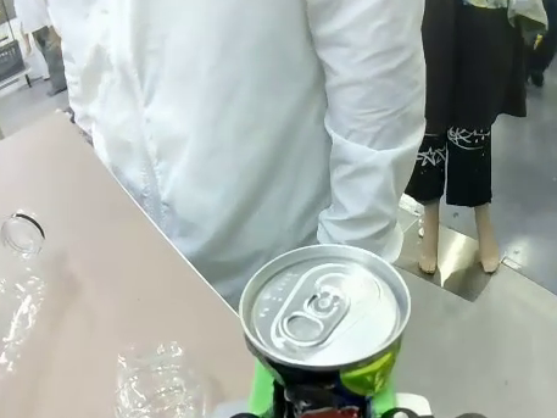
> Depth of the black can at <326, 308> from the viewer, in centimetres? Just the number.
11.8
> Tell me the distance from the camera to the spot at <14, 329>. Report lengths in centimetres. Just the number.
30.5
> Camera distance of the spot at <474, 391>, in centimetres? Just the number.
104.9
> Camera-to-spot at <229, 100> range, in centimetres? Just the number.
38.6
